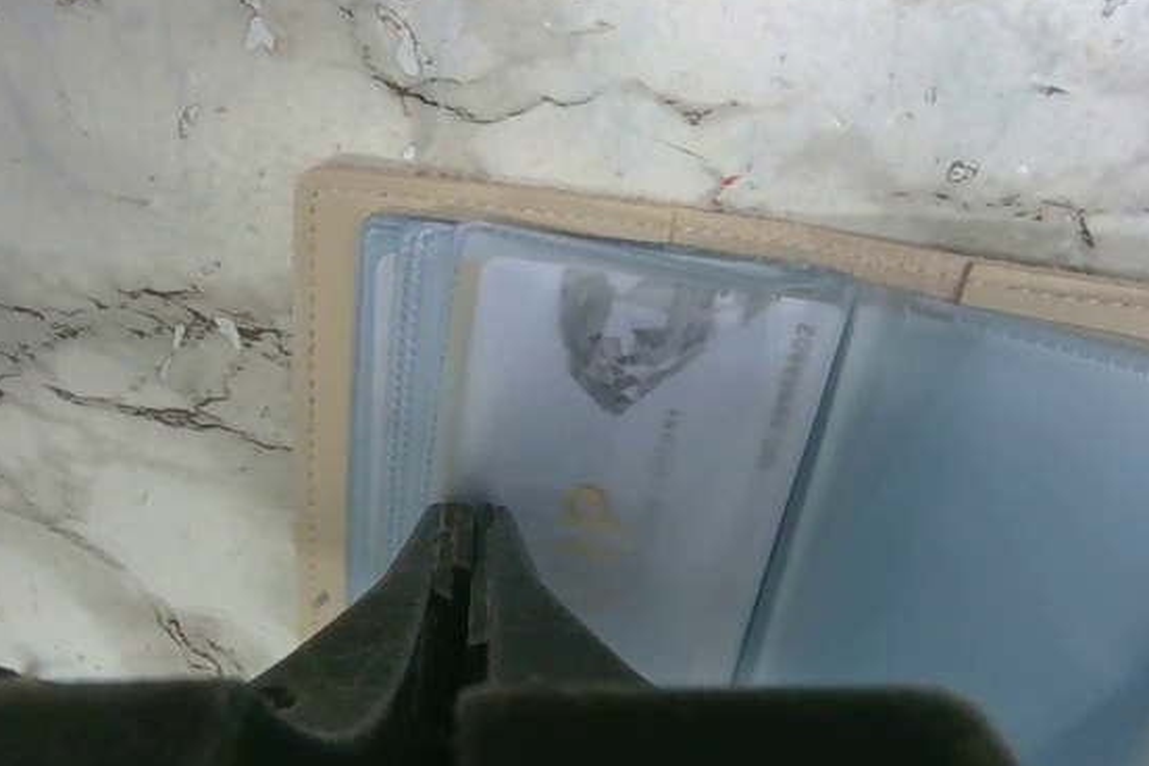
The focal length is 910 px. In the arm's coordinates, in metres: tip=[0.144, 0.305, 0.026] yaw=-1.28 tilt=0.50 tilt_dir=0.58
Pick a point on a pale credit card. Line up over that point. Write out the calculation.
Pale credit card: at (642, 384)
Spot straight below the gripper: (493, 484)
Offset right in the picture ≈ 0.026 m
Offset up in the picture ≈ 0.025 m
Picture right, in the arm's axes = (cos(yaw), sin(yaw)) = (cos(-1.28), sin(-1.28)) = (0.287, -0.958)
Picture up, in the arm's axes = (-sin(yaw), cos(yaw)) = (0.958, 0.287)
Move = offset right × picture right + offset up × picture up = 0.026 × (0.287, -0.958) + 0.025 × (0.958, 0.287) = (0.031, -0.018) m
Goal = tip + move = (0.144, 0.305) + (0.031, -0.018) = (0.175, 0.287) m
Distance to move = √(0.031² + (-0.018)²) = 0.036 m
Already lined up (within 0.02 m)? 0.036 ≥ 0.02, so no
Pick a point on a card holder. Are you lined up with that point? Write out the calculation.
Card holder: at (1014, 529)
Spot straight below the gripper: (493, 484)
Offset right in the picture ≈ 0.082 m
Offset up in the picture ≈ 0.007 m, after correcting for the viewing angle (in raw pixels, the point is below the landing spot)
Picture right, in the arm's axes = (cos(yaw), sin(yaw)) = (cos(-1.28), sin(-1.28)) = (0.287, -0.958)
Picture up, in the arm's axes = (-sin(yaw), cos(yaw)) = (0.958, 0.287)
Move = offset right × picture right + offset up × picture up = 0.082 × (0.287, -0.958) + 0.007 × (0.958, 0.287) = (0.030, -0.077) m
Goal = tip + move = (0.144, 0.305) + (0.030, -0.077) = (0.174, 0.228) m
Distance to move = √(0.030² + (-0.077)²) = 0.083 m
Lined up (within 0.02 m)? 0.083 ≥ 0.02, so no
